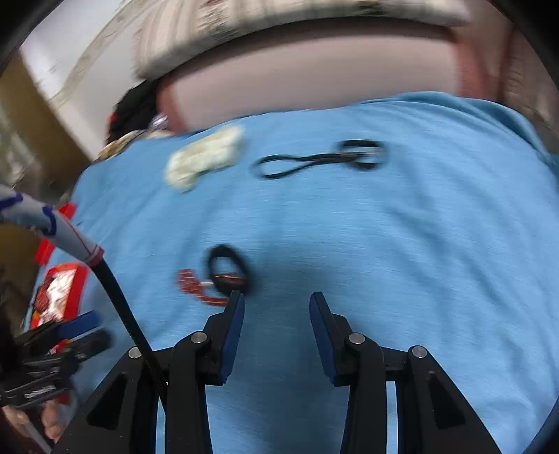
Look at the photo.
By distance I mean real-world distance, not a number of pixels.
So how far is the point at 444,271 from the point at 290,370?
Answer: My estimate is 13.7 centimeters.
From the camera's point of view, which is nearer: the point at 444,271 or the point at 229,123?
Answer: The point at 444,271 is nearer the lens.
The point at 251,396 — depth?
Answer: Maybe 12.8 centimeters.
